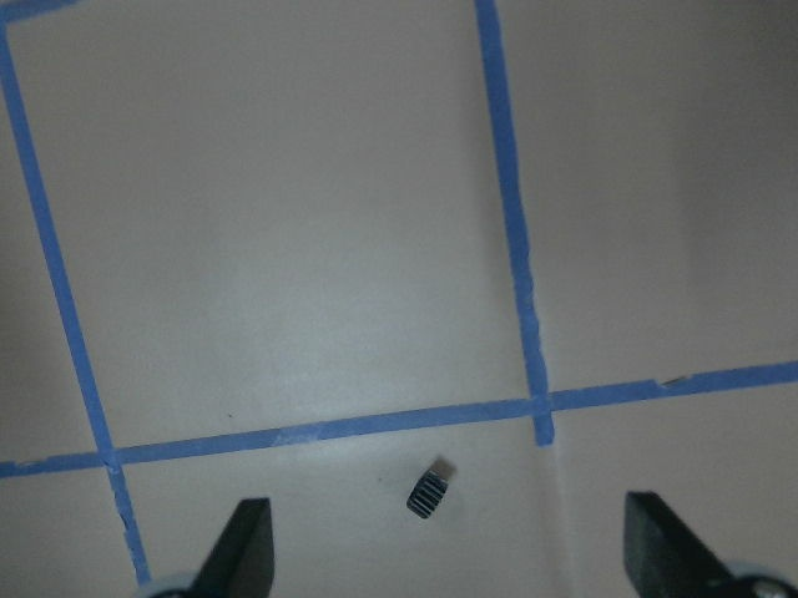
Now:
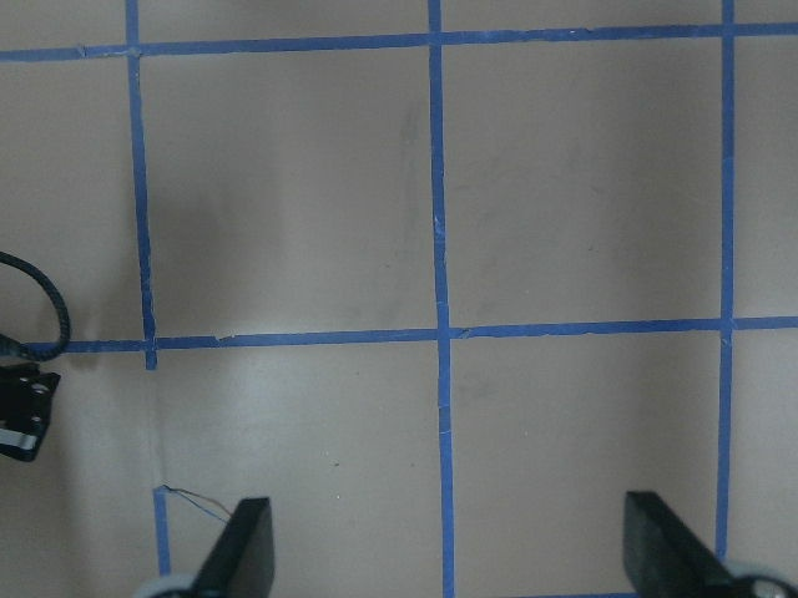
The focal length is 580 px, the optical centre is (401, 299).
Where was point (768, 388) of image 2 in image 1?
out of view
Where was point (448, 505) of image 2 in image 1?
out of view
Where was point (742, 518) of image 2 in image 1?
out of view
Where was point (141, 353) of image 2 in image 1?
[525, 418]
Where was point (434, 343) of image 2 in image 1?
out of view
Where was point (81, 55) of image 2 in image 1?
out of view
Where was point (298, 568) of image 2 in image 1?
out of view
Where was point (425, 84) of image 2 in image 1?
out of view
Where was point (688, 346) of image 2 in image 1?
out of view
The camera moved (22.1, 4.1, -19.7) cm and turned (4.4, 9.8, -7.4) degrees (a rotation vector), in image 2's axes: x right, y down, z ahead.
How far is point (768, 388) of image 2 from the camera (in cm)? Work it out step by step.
Same point in image 1: out of view, so can't triangulate
Estimated depth ≈ 49.4 cm
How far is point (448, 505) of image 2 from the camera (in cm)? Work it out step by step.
Same point in image 1: out of view, so can't triangulate
Estimated depth ≈ 50.2 cm
